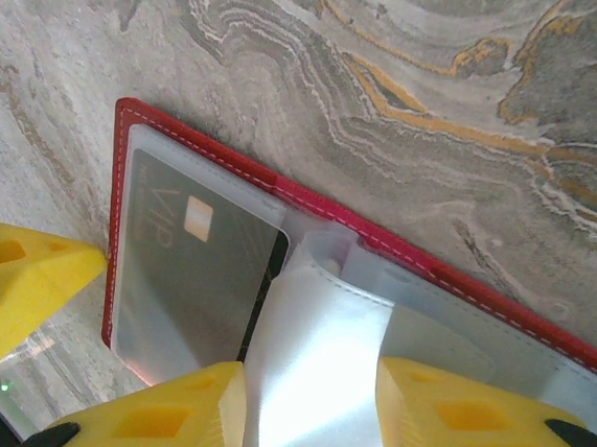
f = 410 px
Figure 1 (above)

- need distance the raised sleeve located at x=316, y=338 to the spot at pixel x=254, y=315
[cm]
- 2.3 centimeters.
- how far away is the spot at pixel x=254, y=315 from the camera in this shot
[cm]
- 11.1 centimeters.
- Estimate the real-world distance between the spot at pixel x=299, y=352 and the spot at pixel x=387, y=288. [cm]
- 2.7 centimeters.
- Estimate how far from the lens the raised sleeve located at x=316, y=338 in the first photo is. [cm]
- 9.4 centimeters.
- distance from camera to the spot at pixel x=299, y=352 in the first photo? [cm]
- 9.8 centimeters.
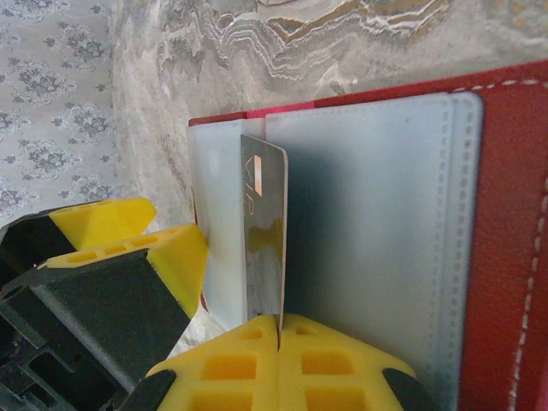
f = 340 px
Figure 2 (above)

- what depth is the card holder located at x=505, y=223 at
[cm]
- 5.5 centimeters.
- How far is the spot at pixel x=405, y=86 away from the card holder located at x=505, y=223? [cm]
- 3.4 centimeters.
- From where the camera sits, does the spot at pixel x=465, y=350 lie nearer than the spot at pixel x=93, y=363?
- Yes.
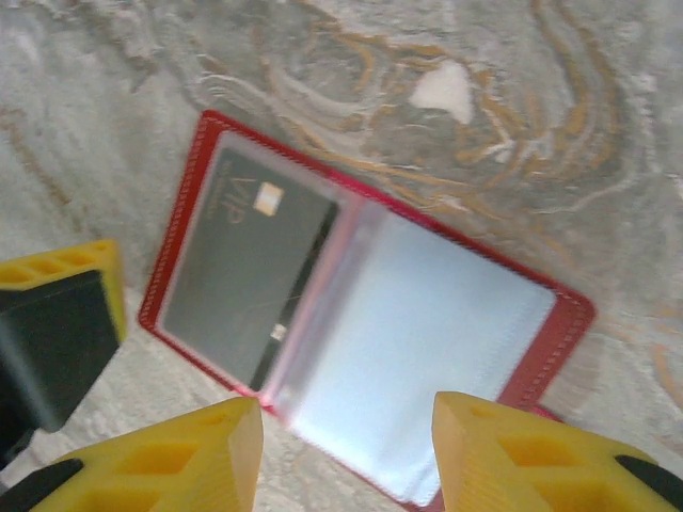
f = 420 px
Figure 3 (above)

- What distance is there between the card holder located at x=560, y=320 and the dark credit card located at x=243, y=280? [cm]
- 12.1 centimeters.
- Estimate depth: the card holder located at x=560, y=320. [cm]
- 13.7 centimeters.
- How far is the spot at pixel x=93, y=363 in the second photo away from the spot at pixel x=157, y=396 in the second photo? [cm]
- 8.4 centimeters.
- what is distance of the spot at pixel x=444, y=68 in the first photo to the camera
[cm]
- 7.8 centimeters.
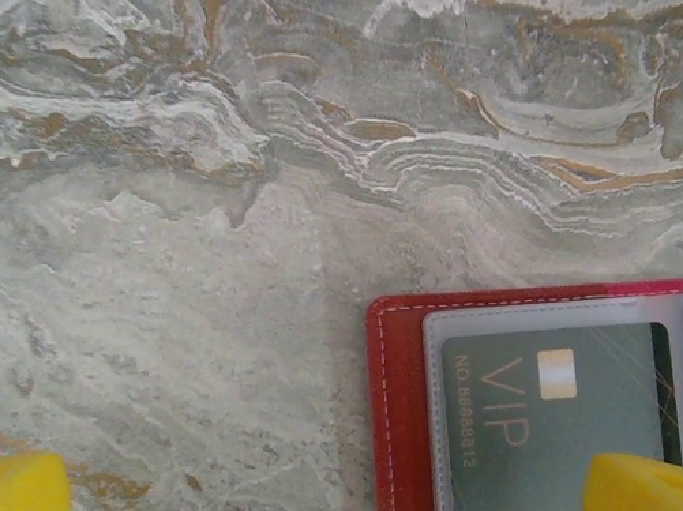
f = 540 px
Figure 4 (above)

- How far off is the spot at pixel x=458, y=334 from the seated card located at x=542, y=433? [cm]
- 2.9 centimeters.
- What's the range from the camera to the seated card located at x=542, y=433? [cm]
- 11.9 centimeters.
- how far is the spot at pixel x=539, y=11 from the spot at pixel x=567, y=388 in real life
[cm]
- 9.5 centimeters.
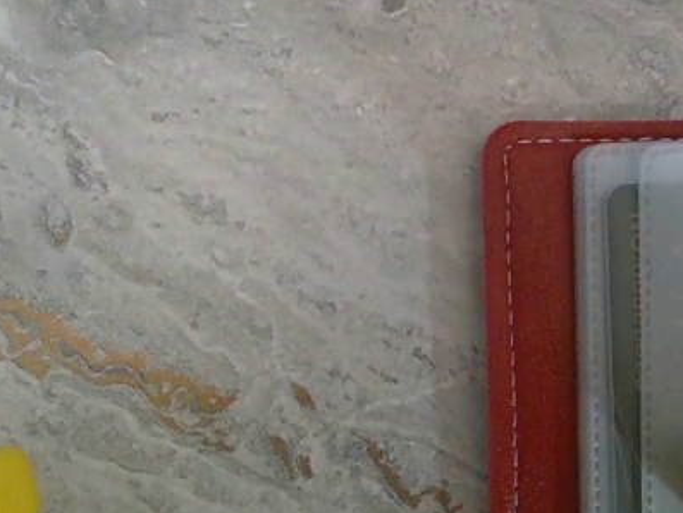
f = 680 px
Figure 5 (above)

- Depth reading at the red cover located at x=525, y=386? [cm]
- 10.2 centimeters.
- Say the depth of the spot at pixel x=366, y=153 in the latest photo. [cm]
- 10.5 centimeters.
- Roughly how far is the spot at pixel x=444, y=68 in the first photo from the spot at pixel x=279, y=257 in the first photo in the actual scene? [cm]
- 5.5 centimeters.
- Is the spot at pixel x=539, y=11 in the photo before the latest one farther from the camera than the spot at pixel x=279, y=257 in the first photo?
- Yes.
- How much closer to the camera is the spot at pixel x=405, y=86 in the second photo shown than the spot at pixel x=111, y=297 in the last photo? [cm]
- 3.6 centimeters.
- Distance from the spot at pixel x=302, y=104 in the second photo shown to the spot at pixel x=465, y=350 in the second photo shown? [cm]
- 7.6 centimeters.
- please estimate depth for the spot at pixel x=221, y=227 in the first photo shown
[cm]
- 10.7 centimeters.
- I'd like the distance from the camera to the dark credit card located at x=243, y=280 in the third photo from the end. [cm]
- 17.6 centimeters.
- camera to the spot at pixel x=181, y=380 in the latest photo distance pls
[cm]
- 10.7 centimeters.
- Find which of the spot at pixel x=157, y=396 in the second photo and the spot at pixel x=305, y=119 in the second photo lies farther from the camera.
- The spot at pixel x=305, y=119 in the second photo.
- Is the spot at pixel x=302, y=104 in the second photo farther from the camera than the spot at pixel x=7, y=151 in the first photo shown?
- No.
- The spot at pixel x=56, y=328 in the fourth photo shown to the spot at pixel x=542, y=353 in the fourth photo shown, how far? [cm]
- 11.4 centimeters.
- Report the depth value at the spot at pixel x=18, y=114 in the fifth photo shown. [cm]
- 10.7 centimeters.
